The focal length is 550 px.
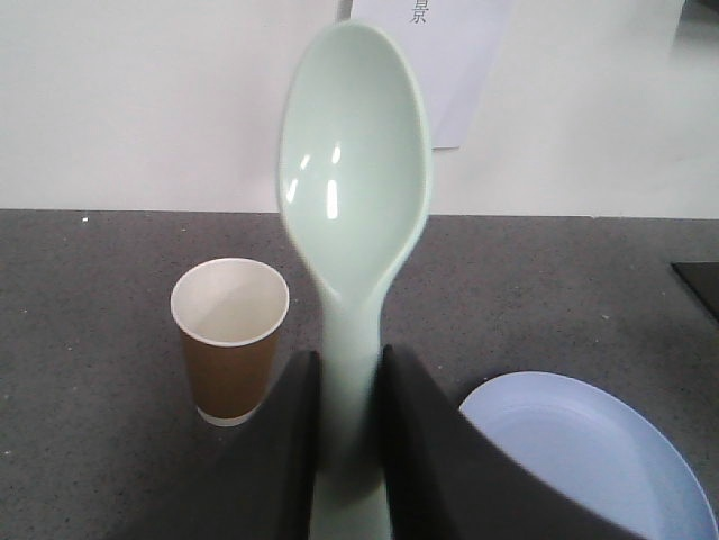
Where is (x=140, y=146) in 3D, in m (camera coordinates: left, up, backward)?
(0.228, 0.110, -0.623)

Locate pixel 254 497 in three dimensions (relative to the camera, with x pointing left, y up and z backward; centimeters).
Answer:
(1.1, -3.0, -6.8)

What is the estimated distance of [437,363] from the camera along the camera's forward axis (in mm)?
572

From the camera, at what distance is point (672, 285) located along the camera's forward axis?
739 millimetres

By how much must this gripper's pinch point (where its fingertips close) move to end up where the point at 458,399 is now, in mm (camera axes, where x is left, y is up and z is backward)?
(-107, -118, -422)

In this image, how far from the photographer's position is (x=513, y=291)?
0.676 metres

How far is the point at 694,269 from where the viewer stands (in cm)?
76.3

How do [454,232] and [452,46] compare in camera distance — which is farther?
[454,232]

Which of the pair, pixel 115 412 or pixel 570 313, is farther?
pixel 570 313

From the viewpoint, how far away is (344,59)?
0.445 feet

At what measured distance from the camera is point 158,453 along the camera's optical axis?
1.498 feet

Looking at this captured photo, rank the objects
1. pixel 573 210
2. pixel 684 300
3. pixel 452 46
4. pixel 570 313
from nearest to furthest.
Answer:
pixel 452 46 → pixel 570 313 → pixel 684 300 → pixel 573 210

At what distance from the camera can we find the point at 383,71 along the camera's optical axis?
0.134 metres

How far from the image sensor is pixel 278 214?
715 millimetres

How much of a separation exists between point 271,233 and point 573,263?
1.292 ft

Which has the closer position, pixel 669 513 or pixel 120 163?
pixel 669 513

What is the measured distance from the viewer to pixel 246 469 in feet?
0.246

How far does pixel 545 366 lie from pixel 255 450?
568 millimetres

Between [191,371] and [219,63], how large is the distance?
1.034ft

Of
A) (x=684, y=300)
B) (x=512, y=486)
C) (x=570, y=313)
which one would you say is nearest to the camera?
(x=512, y=486)

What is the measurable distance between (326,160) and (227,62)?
1.612 ft

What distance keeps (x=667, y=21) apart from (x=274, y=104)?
0.453m

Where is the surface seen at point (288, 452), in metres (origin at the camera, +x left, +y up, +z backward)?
(0.008, -0.029, -0.079)

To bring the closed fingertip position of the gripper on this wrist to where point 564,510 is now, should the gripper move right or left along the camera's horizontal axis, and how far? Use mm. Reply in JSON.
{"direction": "right", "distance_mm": 25}

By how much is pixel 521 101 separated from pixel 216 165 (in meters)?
0.373

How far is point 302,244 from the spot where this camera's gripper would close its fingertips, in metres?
0.032

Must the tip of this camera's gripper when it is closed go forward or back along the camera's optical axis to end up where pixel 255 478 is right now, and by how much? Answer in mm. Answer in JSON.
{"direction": "back", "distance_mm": 48}
